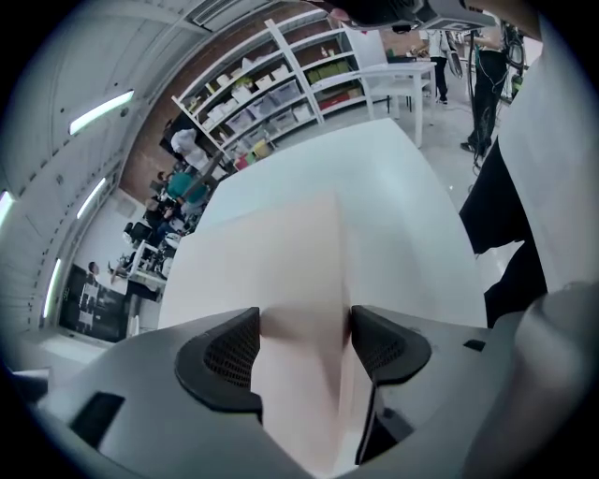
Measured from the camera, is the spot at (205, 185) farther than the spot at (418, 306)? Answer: Yes
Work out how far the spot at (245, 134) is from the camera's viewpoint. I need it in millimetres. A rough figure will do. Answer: 2347 mm
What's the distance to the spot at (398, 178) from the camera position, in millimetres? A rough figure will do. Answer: 205 mm
